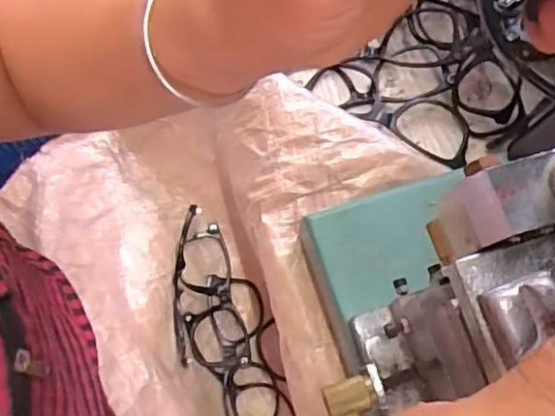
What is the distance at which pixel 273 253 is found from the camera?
43.8 cm

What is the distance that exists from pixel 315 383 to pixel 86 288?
7.73 inches

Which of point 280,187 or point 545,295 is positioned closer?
point 545,295

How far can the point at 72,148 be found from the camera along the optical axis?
1.820ft

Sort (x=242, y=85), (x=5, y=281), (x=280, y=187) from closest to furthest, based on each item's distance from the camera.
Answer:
(x=242, y=85) → (x=5, y=281) → (x=280, y=187)

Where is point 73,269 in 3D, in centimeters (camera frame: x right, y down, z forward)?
(-16.1, 4.8, 47.1)

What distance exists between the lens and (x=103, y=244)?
0.519m

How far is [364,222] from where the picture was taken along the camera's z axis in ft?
1.325

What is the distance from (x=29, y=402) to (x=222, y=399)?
0.266 m

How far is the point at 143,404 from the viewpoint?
0.453m

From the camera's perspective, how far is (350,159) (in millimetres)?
450

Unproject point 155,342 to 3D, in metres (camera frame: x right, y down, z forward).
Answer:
(-0.103, 0.114, 0.506)

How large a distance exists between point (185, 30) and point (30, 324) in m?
0.175

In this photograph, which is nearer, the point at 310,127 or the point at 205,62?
the point at 205,62

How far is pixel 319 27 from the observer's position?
0.582 feet

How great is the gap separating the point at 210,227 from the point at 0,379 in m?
0.302

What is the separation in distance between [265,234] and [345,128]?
101 millimetres

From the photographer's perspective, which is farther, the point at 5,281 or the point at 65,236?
the point at 65,236

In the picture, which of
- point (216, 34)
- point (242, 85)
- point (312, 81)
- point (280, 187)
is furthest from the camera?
point (312, 81)

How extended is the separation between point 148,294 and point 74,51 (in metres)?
0.273

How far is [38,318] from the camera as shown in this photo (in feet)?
1.040

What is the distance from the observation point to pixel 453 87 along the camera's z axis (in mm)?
477

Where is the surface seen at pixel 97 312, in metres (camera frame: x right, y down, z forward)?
(-0.142, 0.082, 0.469)
